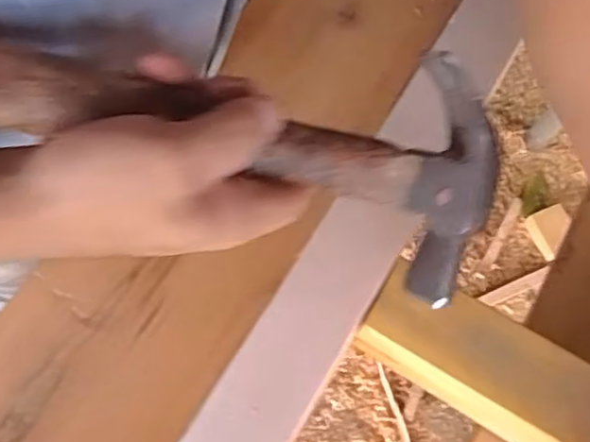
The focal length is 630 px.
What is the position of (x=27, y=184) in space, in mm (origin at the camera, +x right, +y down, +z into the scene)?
(-108, -15, 254)

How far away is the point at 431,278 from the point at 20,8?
0.244m

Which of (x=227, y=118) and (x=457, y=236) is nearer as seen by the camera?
(x=227, y=118)

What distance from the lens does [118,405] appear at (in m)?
0.405

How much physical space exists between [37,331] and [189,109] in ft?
0.696

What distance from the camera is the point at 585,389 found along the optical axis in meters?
0.365

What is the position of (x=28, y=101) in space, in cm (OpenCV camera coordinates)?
(-11.1, -5.0, 26.0)

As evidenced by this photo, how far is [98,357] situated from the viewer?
412 mm

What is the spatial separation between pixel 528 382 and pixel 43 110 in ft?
0.976

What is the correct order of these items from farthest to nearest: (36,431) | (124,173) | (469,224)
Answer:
(36,431) > (469,224) > (124,173)

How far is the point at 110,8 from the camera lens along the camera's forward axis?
0.302 m

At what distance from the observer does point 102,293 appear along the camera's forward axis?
422 millimetres

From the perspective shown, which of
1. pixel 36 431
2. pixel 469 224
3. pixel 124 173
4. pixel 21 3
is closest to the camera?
pixel 124 173

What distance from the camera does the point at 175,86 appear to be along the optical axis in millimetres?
283

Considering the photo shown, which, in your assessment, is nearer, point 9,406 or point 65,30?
point 65,30

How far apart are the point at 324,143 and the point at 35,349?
0.240 metres

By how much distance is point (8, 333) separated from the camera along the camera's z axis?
1.350 ft

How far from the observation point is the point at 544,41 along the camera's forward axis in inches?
11.41

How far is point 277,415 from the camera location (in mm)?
364

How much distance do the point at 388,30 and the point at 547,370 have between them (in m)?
0.269

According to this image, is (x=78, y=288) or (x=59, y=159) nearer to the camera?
(x=59, y=159)

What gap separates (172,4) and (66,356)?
0.233m

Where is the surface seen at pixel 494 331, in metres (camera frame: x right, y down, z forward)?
(0.118, 0.065, 0.384)
